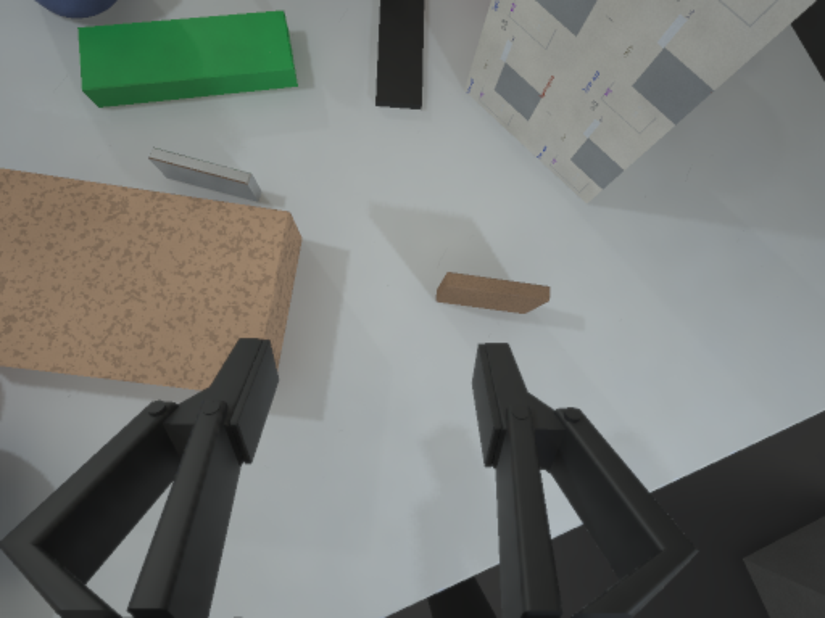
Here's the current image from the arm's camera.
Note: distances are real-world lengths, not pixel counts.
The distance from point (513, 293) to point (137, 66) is 10.3 inches.
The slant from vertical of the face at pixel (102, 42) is 90°.
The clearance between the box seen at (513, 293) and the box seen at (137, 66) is 6.5 inches.
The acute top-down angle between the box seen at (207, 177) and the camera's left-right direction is 14°.
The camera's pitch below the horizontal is 78°.
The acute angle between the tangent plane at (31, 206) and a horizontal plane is 0°.
